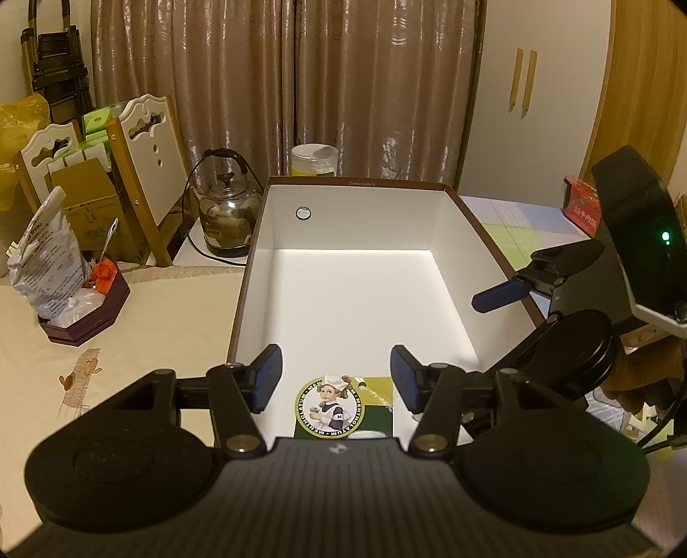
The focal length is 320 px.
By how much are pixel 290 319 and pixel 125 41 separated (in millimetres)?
1653

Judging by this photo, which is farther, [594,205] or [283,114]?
[283,114]

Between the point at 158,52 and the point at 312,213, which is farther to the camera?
the point at 158,52

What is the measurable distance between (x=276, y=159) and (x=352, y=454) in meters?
1.526

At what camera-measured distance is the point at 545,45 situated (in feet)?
2.145

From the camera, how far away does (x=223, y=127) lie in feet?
4.286

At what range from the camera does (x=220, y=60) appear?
1.096 m

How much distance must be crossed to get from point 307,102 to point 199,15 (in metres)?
0.673

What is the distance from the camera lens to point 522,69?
80.3cm

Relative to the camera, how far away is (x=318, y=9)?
1007 millimetres

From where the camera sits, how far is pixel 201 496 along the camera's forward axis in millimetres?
42

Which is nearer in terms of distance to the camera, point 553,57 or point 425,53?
point 553,57

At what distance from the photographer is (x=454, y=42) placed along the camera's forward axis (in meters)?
1.074

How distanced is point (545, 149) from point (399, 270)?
770 mm

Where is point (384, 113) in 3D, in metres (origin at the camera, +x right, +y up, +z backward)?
(0.218, 0.744, -1.348)

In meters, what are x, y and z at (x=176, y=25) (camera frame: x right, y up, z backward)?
(-0.698, 1.081, -0.940)

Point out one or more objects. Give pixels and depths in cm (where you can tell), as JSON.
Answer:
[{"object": "red box", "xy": [584, 206], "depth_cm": 55.4}, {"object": "dark hexagonal tray", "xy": [86, 313], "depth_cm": 60.9}, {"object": "glass kettle", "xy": [228, 215]}, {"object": "green Mentholatum card pack", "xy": [333, 408], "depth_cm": 28.3}, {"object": "plastic bag", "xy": [47, 262]}, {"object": "white jar", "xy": [314, 161], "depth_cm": 51.3}]

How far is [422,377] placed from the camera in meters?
0.102
